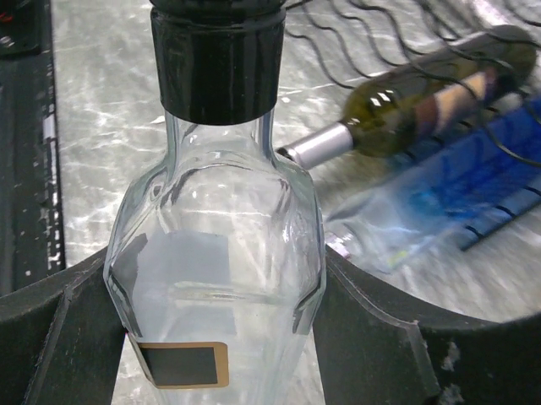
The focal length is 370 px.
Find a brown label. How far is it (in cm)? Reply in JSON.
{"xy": [184, 366], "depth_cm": 11.2}
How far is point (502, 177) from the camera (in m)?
0.30
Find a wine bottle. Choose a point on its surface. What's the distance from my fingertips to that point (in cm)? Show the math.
Where the fingertips would meet: at (220, 247), depth ≈ 14.9 cm
Wine bottle: at (406, 105), depth ≈ 31.7 cm
Forward = object depth - fingertip depth = 31.7 - 14.9 = 16.8 cm
Right of the fingertips ≈ 15.4 cm
Down from the fingertips ≈ -10.2 cm
Straight-line distance = sqrt(forward^2 + right^2 + down^2) = sqrt(16.8^2 + 15.4^2 + (-10.2)^2) = 25.0 cm
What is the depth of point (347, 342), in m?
0.09
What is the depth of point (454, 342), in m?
0.05
